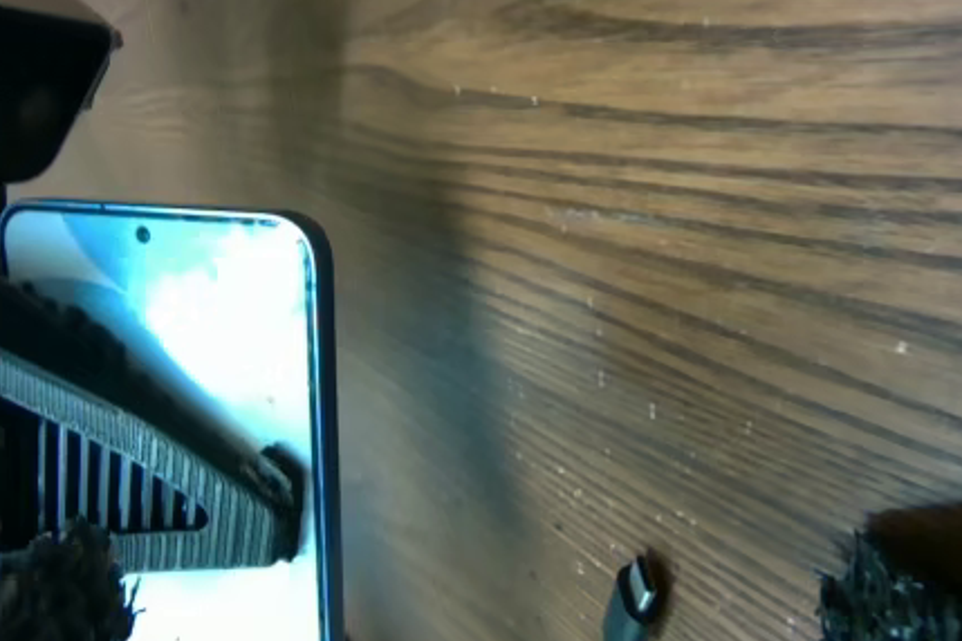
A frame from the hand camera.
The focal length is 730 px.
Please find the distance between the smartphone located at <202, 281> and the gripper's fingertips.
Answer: 8 centimetres
